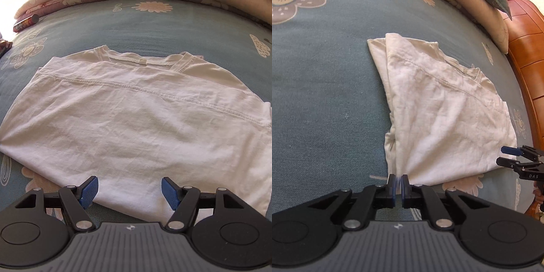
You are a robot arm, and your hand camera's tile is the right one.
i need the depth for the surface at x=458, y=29 That's 45.9cm.
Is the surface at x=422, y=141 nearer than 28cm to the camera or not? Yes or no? Yes.
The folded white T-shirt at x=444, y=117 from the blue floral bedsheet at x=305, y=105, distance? Around 20.1cm.
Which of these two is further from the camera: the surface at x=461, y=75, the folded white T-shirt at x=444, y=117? The surface at x=461, y=75 is deeper.
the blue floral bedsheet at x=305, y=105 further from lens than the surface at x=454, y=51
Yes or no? No.
